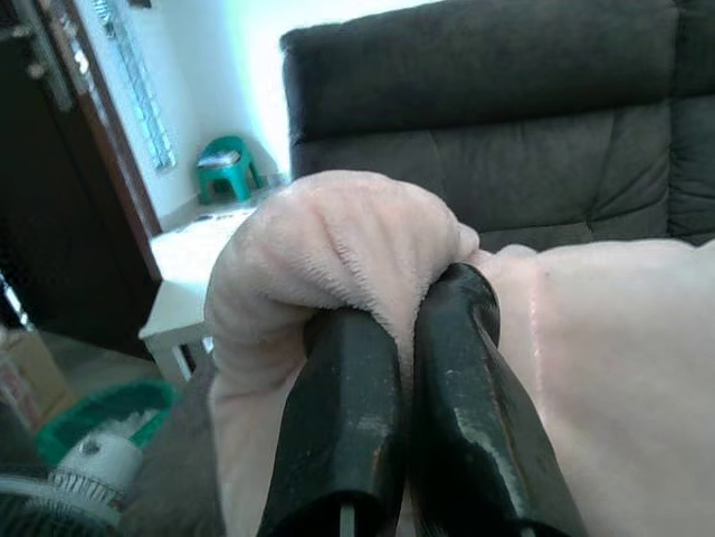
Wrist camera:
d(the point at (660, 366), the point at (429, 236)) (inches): 2
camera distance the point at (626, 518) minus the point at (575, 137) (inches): -28
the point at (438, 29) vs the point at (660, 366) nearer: point at (660, 366)
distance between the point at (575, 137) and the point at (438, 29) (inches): 12
